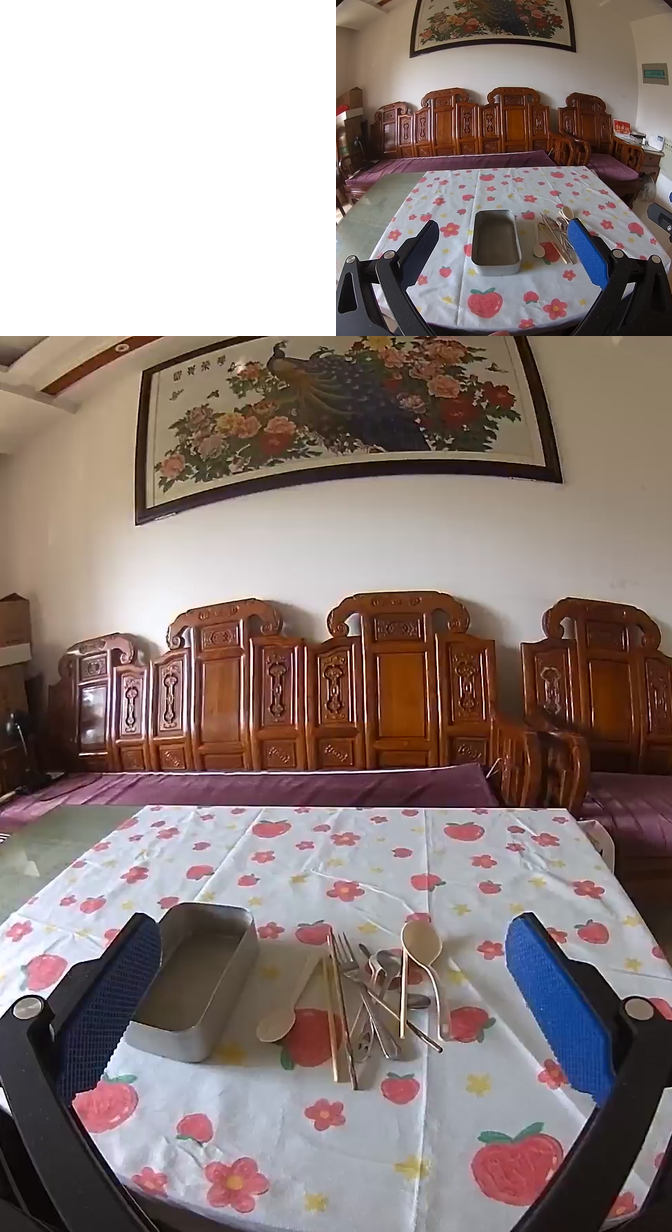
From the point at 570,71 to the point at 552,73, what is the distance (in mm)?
211

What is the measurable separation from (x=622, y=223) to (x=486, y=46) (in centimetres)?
177.1

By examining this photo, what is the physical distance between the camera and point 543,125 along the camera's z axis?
1.516m

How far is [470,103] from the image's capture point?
1486mm

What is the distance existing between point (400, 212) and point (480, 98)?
4.271ft

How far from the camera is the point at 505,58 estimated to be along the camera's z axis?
1330 mm

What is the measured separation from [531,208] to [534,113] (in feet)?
3.781

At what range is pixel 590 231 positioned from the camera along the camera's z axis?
0.452 m

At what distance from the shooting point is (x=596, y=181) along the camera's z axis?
770 millimetres

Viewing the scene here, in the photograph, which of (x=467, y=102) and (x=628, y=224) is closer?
(x=628, y=224)

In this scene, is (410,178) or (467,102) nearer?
(410,178)

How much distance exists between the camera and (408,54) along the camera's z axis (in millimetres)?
1200

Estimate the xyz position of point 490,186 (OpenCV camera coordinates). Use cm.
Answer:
(-6.5, 8.7, 74.5)

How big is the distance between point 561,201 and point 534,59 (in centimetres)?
144.6

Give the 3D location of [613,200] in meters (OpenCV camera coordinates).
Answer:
(0.512, 0.145, 0.601)

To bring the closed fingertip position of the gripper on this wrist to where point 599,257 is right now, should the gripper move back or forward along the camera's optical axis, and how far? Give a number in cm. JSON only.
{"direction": "back", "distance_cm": 6.4}

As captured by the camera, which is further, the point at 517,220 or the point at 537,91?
the point at 537,91

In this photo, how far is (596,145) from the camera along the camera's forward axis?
154.9cm

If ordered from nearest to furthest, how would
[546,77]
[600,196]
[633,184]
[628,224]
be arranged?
1. [628,224]
2. [600,196]
3. [633,184]
4. [546,77]

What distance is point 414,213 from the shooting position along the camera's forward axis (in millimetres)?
548

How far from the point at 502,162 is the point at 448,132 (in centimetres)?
65.5

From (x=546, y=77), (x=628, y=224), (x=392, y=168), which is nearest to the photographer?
(x=628, y=224)

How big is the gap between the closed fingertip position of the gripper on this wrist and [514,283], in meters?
0.301

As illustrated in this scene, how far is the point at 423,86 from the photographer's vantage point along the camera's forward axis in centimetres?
137.8

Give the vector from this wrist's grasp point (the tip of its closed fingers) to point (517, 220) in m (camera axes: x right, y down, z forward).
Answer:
(0.049, 0.140, 0.402)

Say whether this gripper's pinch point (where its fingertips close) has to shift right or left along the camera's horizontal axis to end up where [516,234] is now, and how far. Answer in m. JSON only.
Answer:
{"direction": "right", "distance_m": 0.035}

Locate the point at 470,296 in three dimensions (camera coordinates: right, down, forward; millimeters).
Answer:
(-79, 297, 273)
